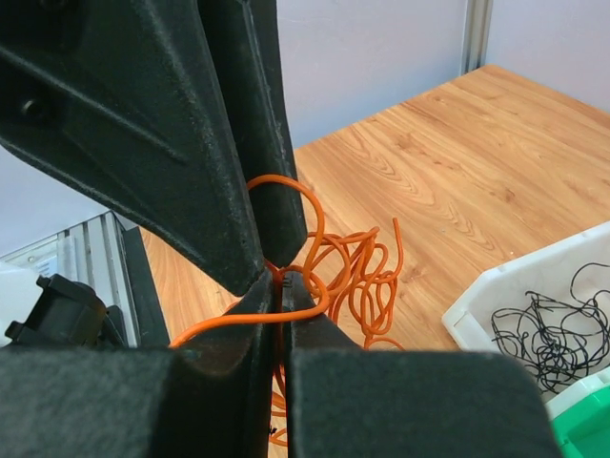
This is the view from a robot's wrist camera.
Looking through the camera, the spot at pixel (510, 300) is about 402 millimeters away.
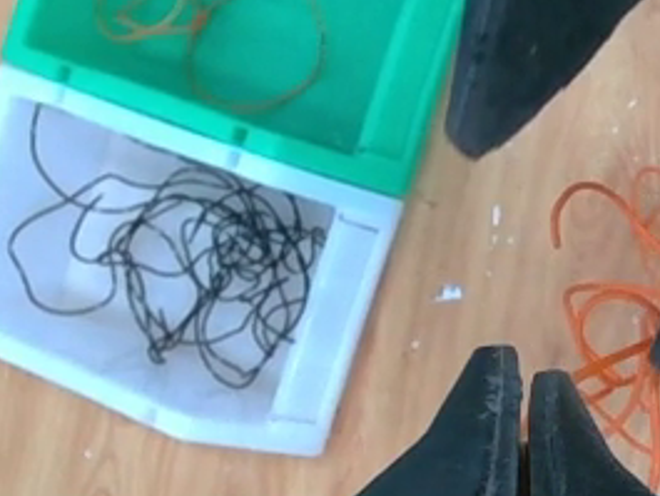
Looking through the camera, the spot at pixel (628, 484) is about 95 millimeters away.
